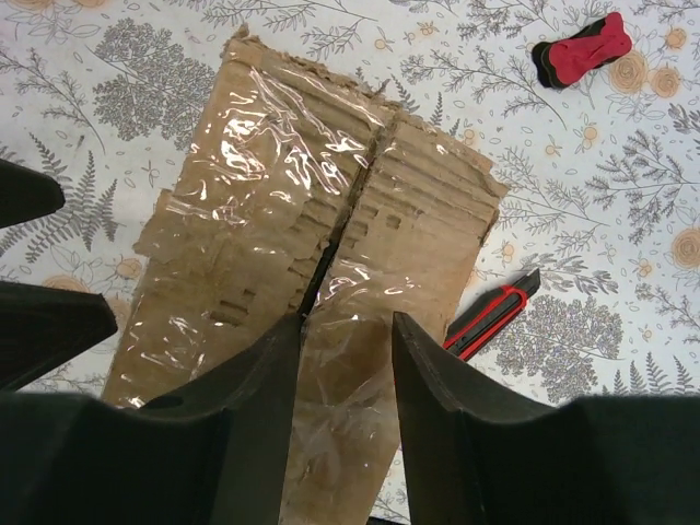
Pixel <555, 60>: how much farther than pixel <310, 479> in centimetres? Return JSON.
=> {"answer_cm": 20.1}
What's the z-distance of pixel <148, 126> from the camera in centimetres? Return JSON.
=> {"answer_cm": 33.5}
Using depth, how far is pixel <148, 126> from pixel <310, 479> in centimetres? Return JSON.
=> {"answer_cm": 29.6}
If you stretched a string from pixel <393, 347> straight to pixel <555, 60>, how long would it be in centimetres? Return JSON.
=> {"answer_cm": 33.3}
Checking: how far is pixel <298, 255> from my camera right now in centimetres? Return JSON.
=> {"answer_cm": 14.7}
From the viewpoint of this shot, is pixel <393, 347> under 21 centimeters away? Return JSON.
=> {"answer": true}
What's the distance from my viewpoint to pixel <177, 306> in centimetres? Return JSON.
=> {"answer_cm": 14.4}
